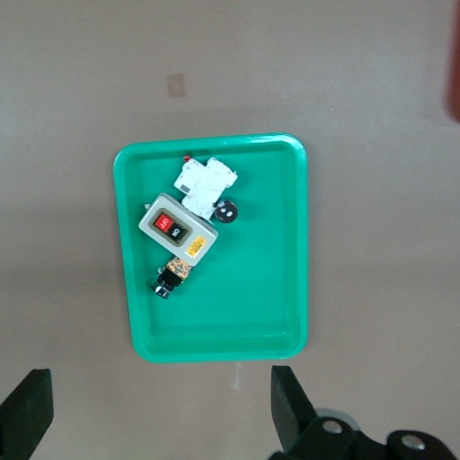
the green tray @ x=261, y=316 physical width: 26.4 centimetres.
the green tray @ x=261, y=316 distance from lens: 57.5 centimetres.
